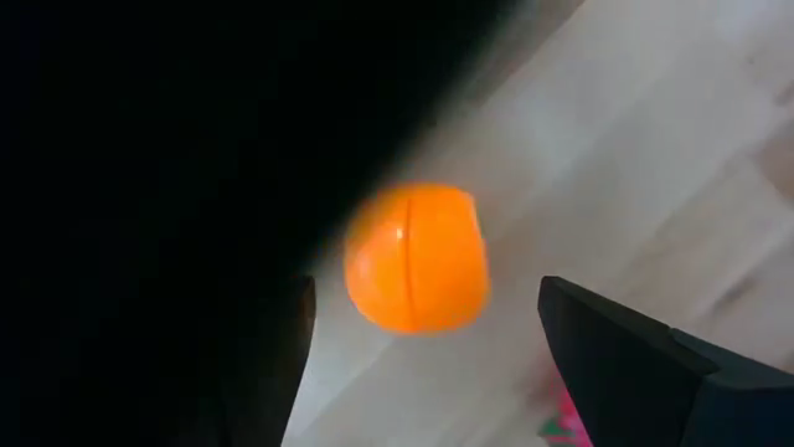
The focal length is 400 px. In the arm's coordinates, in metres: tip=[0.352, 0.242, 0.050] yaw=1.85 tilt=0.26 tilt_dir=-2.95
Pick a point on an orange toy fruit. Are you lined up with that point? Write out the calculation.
Orange toy fruit: at (416, 260)
Spot straight below the gripper: (432, 286)
Error right in the picture ≈ -0.005 m
Error up in the picture ≈ 0.009 m
Picture right, in the arm's axes = (cos(yaw), sin(yaw)) = (cos(1.85), sin(1.85)) = (-0.276, 0.961)
Picture up, in the arm's axes = (-sin(yaw), cos(yaw)) = (-0.961, -0.276)
Move = error right × picture right + error up × picture up = -0.005 × (-0.276, 0.961) + 0.009 × (-0.961, -0.276) = (-0.007, -0.007) m
Target = tip + move = (0.352, 0.242) + (-0.007, -0.007) = (0.345, 0.235) m
Distance to move = √((-0.007)² + (-0.007)²) = 0.010 m
Lined up (within 0.02 m)? 0.010 < 0.02, so yes
